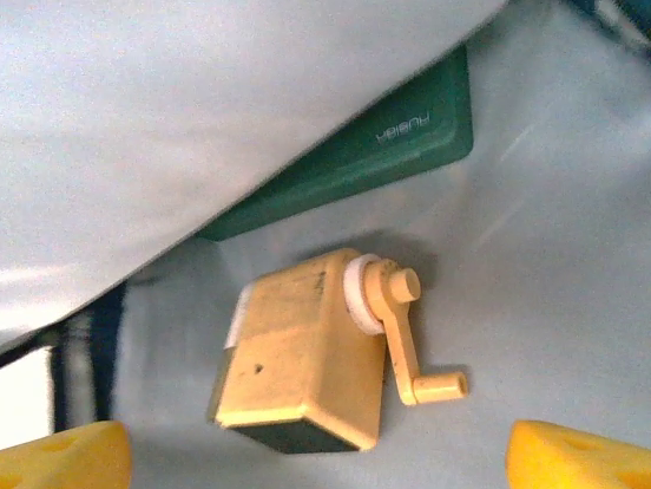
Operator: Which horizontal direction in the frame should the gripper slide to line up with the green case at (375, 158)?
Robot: Right
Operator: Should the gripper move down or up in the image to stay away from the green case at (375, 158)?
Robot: Down
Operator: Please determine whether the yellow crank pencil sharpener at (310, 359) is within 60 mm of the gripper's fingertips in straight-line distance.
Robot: No
